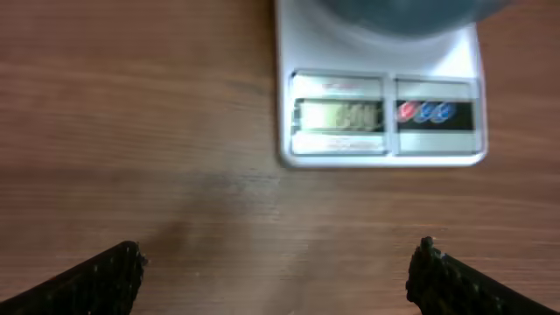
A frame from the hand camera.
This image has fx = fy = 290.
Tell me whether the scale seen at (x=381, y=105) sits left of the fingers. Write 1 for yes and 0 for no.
0

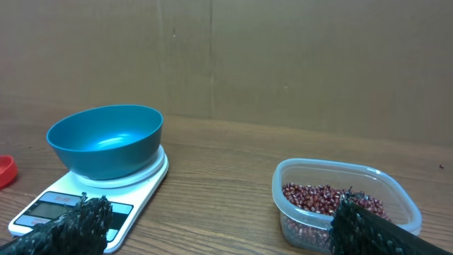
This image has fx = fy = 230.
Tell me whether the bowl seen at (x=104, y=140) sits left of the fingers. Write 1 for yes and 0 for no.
1

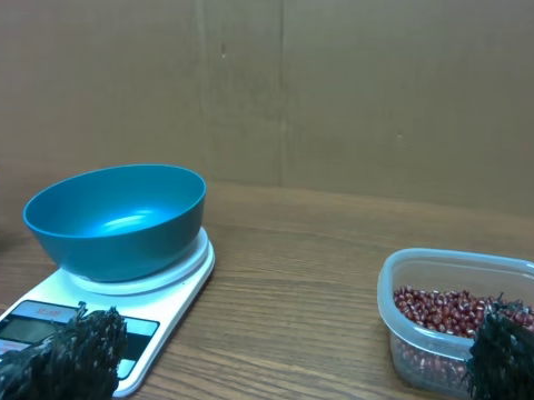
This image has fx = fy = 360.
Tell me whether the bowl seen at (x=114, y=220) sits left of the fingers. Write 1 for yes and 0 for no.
1

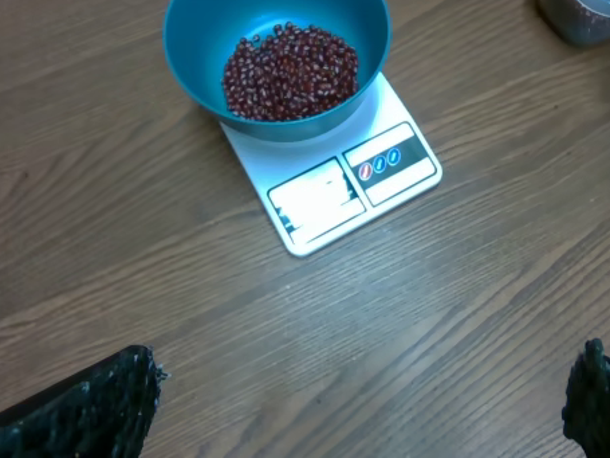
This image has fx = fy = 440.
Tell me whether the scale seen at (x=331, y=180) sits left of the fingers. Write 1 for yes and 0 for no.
1

